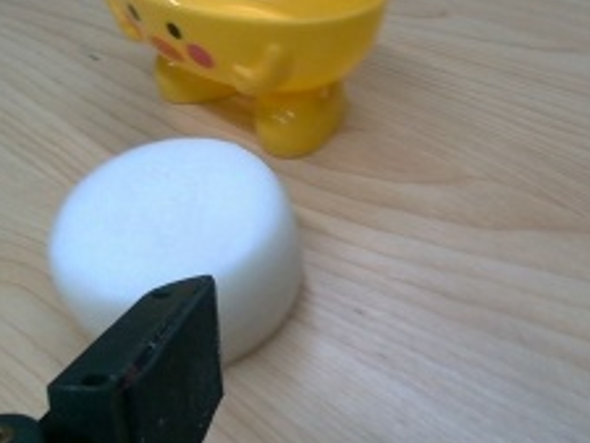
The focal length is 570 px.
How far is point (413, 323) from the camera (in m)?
0.17
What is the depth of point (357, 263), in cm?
18.2
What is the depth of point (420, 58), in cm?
25.2
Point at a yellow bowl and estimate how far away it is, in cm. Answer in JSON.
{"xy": [266, 38], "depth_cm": 17.2}
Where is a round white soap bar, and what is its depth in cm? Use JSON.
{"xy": [177, 213], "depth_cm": 14.7}
